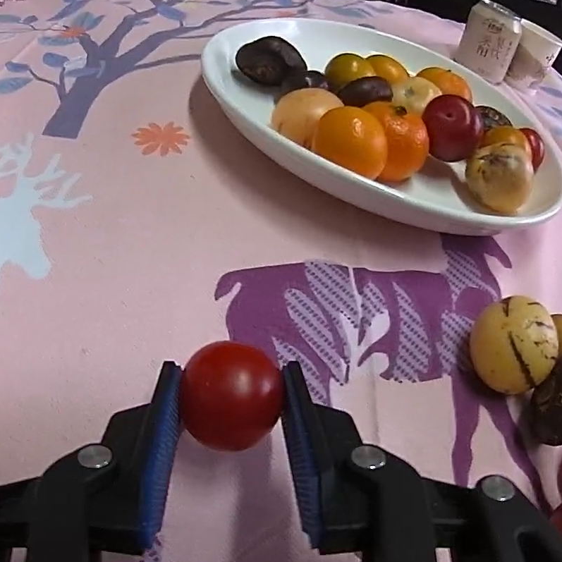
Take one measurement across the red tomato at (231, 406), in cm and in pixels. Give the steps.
Actual size ≈ 3.0 cm
Edge pixels: (231, 340), (231, 451)
Size in pixels = 451 - 340 = 111 px
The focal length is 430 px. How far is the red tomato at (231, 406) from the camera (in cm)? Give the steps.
Distance from the camera = focal length × actual size / size in pixels = 430 × 3.0 / 111 = 11.6 cm
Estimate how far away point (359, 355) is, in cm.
16.5
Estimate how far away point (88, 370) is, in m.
0.147
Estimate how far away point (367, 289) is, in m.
0.185
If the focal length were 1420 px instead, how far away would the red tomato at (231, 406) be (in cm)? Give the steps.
Distance from the camera = focal length × actual size / size in pixels = 1420 × 3.0 / 111 = 38.4 cm
